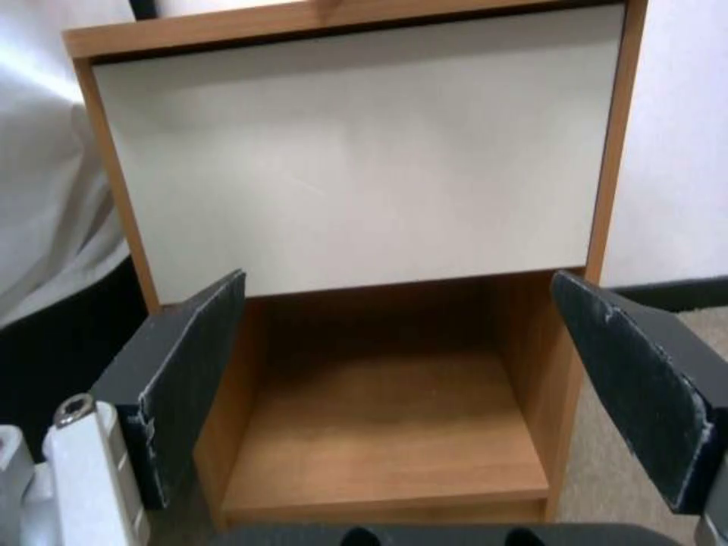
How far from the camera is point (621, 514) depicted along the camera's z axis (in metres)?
0.448

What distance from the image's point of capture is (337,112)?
255mm

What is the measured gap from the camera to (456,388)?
50.6cm

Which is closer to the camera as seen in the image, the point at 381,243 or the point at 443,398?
the point at 381,243

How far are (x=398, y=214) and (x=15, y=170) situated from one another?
0.279 m

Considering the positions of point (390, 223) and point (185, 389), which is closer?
point (185, 389)

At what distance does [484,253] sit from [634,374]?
211mm

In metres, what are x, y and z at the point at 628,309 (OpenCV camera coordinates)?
(0.066, 0.007, 0.092)

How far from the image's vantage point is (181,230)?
289mm

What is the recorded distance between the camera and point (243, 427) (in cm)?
48.6

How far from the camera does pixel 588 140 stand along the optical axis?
0.850 feet

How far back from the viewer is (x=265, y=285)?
0.306 metres

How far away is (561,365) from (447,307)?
0.912ft

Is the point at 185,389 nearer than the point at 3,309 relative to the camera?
Yes

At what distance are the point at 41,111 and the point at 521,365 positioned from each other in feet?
1.675

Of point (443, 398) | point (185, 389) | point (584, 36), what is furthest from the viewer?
point (443, 398)

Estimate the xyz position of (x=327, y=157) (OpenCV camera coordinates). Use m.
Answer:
(-0.027, -0.063, 0.267)

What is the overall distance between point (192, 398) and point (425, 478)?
0.377m

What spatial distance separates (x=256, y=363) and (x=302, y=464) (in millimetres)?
149

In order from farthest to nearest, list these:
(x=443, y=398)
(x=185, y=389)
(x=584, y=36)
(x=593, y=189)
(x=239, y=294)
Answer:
(x=443, y=398)
(x=593, y=189)
(x=584, y=36)
(x=239, y=294)
(x=185, y=389)

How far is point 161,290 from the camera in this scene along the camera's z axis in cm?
30.9

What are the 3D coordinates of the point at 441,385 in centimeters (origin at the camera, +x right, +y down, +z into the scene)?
(10.5, 11.6, 51.3)

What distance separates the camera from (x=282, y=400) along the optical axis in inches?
20.47
